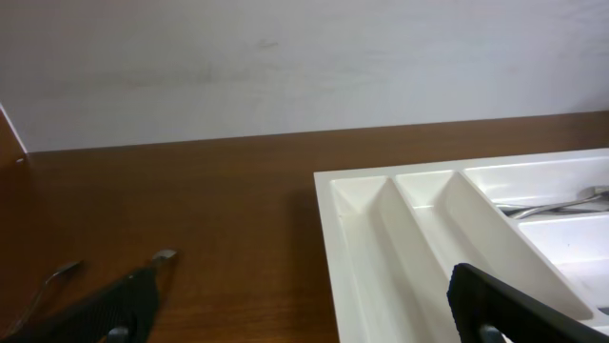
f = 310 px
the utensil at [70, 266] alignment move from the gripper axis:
left by 256 mm, down by 167 mm
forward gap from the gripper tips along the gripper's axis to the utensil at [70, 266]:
183 mm
